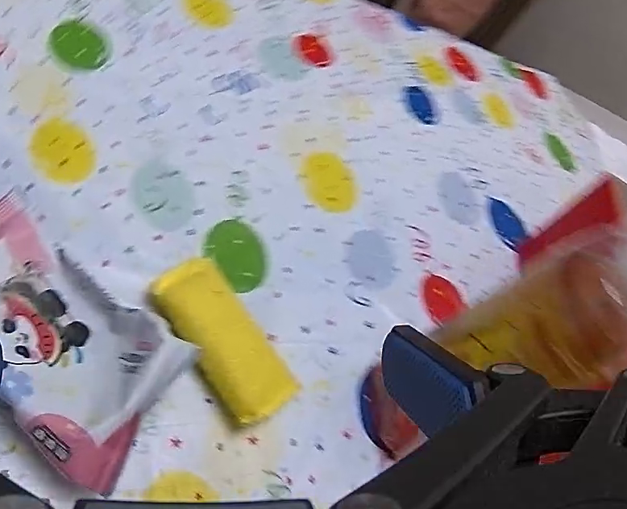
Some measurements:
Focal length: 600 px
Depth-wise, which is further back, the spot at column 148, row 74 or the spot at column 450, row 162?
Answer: the spot at column 450, row 162
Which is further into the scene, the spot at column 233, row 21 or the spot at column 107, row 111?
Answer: the spot at column 233, row 21
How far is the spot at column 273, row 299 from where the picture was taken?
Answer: 13.6 inches
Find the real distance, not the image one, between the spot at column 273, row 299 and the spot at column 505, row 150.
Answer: 12.7 inches
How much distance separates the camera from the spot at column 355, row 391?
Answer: 13.5 inches
